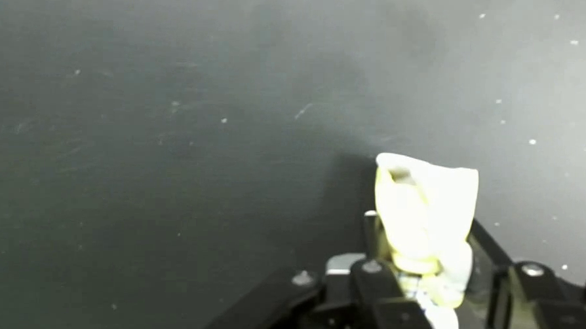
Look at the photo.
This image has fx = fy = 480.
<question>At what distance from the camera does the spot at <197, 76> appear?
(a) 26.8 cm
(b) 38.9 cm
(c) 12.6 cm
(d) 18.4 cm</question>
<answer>(d)</answer>
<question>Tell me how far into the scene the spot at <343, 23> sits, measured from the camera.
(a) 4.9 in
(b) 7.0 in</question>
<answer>(b)</answer>
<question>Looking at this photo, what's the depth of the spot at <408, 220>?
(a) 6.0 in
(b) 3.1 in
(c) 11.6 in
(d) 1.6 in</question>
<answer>(a)</answer>
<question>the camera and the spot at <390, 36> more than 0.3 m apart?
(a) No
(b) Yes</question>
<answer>(a)</answer>
